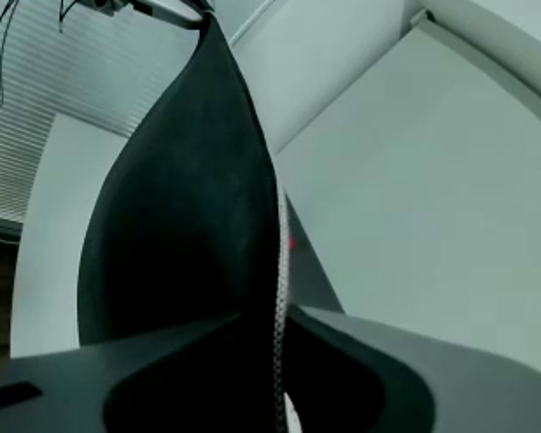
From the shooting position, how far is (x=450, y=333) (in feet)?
1.979

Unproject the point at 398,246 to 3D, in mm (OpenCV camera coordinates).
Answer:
(368, 93, 729)

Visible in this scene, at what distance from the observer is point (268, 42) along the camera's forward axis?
0.726 m

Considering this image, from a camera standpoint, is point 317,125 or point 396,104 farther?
point 317,125

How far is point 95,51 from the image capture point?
23.08 inches

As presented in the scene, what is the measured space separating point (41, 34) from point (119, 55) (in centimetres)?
23.7

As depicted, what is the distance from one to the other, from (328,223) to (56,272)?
76.2 cm

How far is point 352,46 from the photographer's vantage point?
2.669 ft

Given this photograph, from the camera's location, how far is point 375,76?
837 millimetres

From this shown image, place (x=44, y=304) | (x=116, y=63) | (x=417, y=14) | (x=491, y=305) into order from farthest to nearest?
(x=417, y=14)
(x=116, y=63)
(x=491, y=305)
(x=44, y=304)

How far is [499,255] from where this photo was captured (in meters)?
0.554

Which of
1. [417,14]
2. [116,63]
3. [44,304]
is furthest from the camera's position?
[417,14]

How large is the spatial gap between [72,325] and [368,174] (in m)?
0.858

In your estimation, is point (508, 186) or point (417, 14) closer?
point (508, 186)

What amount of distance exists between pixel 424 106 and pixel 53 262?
1057 millimetres

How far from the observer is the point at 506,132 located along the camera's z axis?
558 mm

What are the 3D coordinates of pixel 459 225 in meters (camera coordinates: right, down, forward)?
(0.505, 0.036, 0.628)

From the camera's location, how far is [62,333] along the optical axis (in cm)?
39.5

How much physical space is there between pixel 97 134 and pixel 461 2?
1.209m

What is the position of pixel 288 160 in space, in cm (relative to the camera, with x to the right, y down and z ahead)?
(7.0, -22.3, 103.9)

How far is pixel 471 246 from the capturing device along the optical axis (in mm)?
603

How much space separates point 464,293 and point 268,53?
90.8cm

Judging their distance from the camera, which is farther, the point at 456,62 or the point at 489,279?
the point at 456,62
